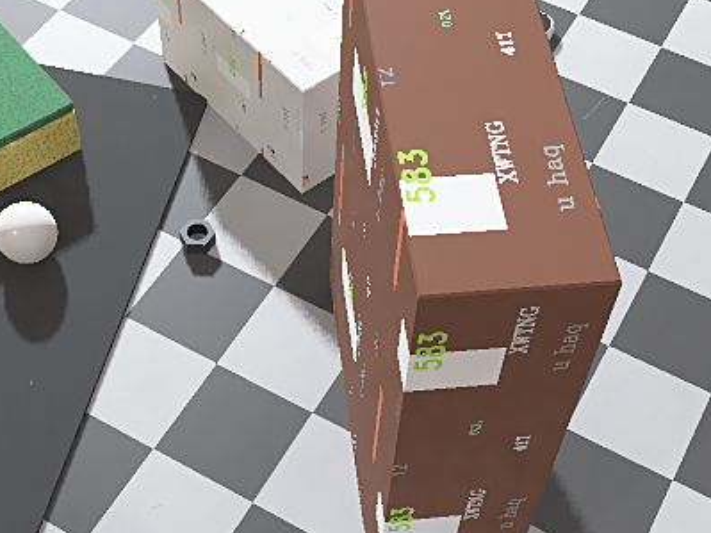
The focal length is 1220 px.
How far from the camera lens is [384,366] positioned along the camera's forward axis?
425 mm

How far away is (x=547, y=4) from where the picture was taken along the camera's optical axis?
2.450 feet

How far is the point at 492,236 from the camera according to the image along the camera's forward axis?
35.3 cm

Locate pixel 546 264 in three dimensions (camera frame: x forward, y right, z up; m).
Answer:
(0.347, 0.054, 0.000)

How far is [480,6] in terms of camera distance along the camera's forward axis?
16.16 inches

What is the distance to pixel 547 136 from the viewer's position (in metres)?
0.377

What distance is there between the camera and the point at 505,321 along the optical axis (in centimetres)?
35.4

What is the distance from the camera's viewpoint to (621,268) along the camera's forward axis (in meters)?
0.630

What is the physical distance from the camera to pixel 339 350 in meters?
0.591

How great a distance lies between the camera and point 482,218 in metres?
0.356
